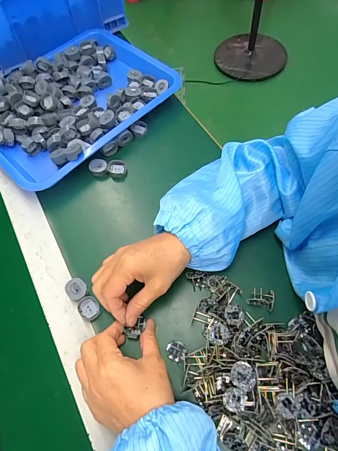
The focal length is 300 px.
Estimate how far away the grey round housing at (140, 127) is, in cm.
50.7
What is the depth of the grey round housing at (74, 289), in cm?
38.9
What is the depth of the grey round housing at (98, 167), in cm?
47.2
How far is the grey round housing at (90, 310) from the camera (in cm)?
37.7
